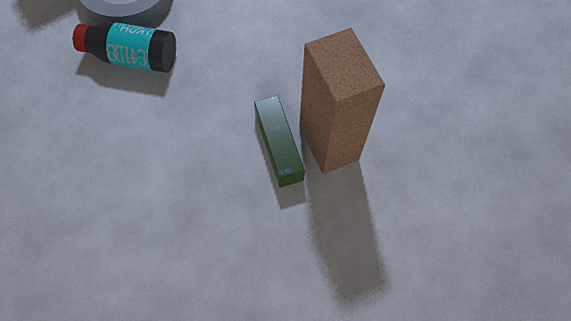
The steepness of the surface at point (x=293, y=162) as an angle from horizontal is 0 deg.
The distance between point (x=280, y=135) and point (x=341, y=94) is 0.127m.
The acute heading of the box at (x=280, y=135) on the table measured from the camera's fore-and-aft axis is 18 deg.
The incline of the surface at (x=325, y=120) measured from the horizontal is 90 deg.
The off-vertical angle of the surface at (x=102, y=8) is 89 deg.
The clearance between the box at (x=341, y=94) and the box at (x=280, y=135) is 0.015m.
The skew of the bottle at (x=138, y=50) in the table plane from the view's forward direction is 80 deg.
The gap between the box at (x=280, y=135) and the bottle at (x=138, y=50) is 0.107m.
